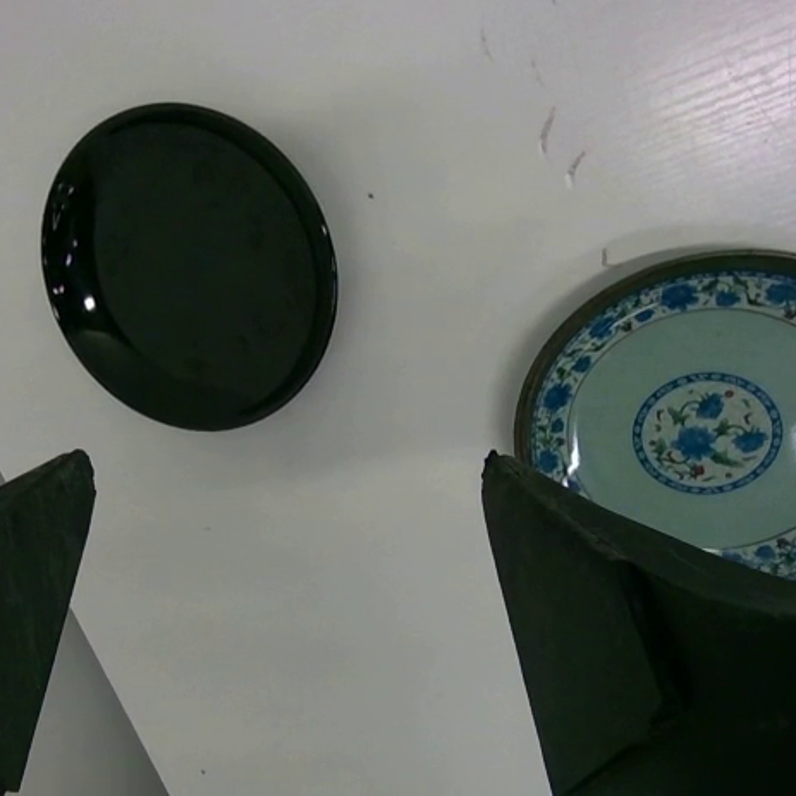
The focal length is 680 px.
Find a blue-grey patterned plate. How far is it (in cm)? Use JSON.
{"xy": [690, 401], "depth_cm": 26.9}
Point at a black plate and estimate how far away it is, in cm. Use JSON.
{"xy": [189, 262], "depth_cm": 31.3}
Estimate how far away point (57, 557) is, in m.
0.129
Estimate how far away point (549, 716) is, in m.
0.109
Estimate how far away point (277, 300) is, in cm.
30.3
